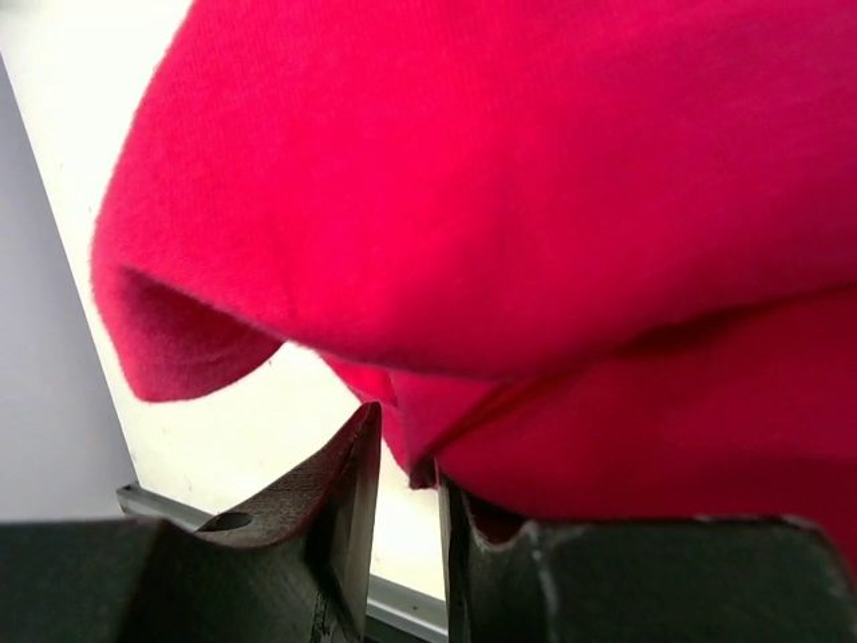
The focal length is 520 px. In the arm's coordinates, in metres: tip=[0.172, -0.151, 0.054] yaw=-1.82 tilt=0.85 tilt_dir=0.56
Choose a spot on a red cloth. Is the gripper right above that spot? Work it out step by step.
Red cloth: pixel (536, 201)
Spot straight below the gripper: (495, 366)
Gap right in the image ≈ 0.057 m
Gap up in the image ≈ 0.062 m
Image right, in the arm's axes = (cos(yaw), sin(yaw)) = (cos(-1.82), sin(-1.82)) = (-0.247, -0.969)
Image up, in the arm's axes = (-sin(yaw), cos(yaw)) = (0.969, -0.247)
Move = gap right × image right + gap up × image up = 0.057 × (-0.247, -0.969) + 0.062 × (0.969, -0.247) = (0.046, -0.071) m
Goal = tip + move = (0.172, -0.151) + (0.046, -0.071) = (0.218, -0.222) m
Length of the move = √(0.046² + (-0.071)²) = 0.085 m
Lined up (within 0.02 m)? 0.085 ≥ 0.02, so no
